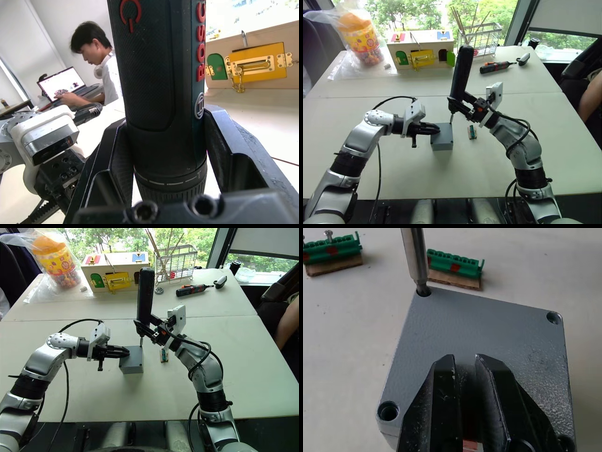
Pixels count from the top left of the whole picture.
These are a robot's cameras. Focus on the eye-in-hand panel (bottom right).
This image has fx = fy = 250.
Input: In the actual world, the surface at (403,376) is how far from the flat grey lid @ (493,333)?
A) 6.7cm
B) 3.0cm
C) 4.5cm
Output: C)
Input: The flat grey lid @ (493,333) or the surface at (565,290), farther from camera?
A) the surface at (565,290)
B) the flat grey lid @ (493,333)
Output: A)
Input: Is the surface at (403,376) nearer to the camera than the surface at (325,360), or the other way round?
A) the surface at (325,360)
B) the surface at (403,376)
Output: B)
